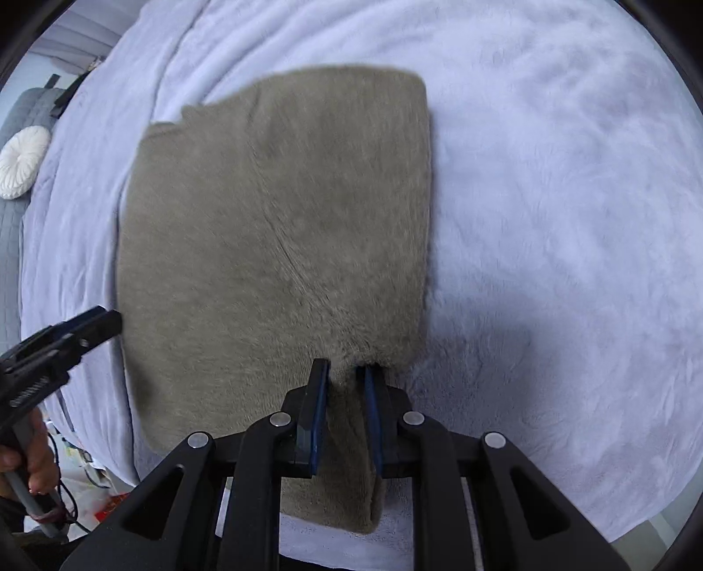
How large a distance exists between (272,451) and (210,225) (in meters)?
0.126

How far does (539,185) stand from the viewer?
0.361 ft

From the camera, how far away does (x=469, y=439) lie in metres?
0.070

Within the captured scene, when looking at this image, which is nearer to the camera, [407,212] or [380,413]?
[380,413]

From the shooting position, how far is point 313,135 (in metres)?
0.121

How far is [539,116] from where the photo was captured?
0.104 metres

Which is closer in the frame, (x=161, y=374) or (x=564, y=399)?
(x=564, y=399)

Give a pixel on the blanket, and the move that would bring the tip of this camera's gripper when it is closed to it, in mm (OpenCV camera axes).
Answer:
[548,219], offset (108, -79, -19)

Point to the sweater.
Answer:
(281,229)

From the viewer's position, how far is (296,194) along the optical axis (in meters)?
0.123

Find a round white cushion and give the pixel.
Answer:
[22, 160]

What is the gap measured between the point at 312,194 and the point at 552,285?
0.129 metres

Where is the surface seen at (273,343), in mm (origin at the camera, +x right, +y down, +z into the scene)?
(-33, 21, 124)

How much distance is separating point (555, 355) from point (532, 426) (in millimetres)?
40

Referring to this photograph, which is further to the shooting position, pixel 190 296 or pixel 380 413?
pixel 190 296

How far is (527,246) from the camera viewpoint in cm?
11.4

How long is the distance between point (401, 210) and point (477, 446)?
3.83 inches

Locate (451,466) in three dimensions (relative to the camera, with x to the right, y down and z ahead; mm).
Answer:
(27, 43, 56)

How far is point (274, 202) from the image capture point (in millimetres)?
126

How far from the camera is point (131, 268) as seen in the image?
15.7cm
